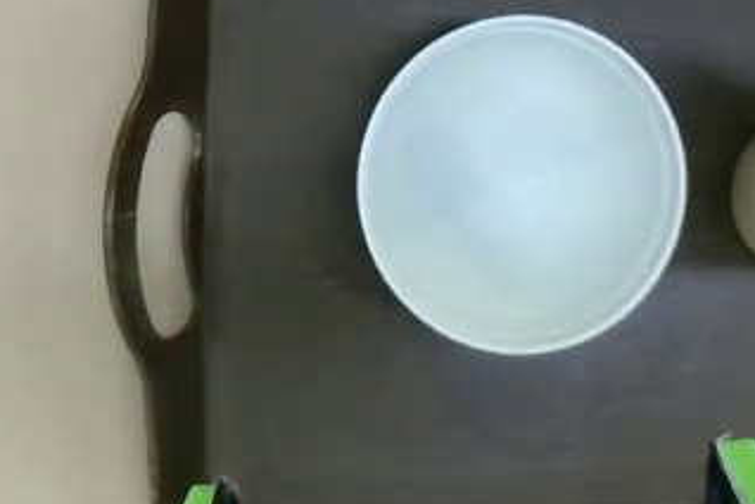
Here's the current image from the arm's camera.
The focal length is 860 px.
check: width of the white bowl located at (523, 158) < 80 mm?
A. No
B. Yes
A.
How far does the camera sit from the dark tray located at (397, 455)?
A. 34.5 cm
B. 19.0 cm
A.
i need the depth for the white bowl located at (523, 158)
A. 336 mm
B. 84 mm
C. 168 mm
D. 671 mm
A.
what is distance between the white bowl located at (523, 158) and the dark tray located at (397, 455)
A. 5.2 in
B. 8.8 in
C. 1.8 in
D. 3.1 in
A.
